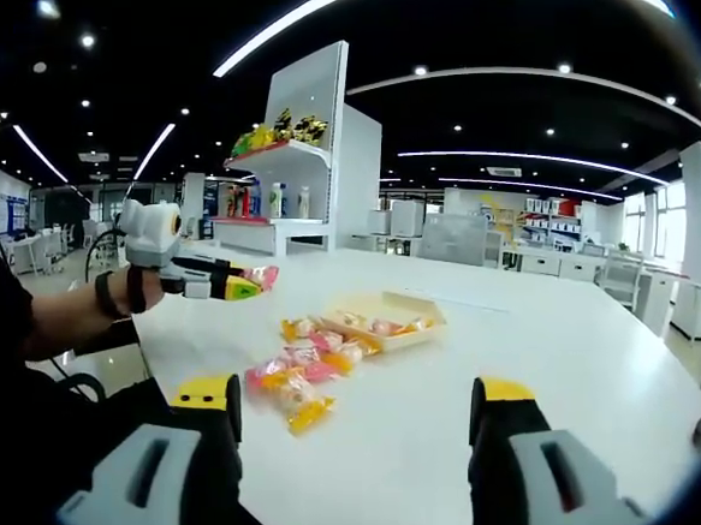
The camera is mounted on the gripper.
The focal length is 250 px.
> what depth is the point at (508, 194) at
16.7 ft
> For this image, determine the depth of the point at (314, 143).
4.1 ft
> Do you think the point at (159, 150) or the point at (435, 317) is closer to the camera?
the point at (435, 317)
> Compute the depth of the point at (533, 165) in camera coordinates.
14.1 ft
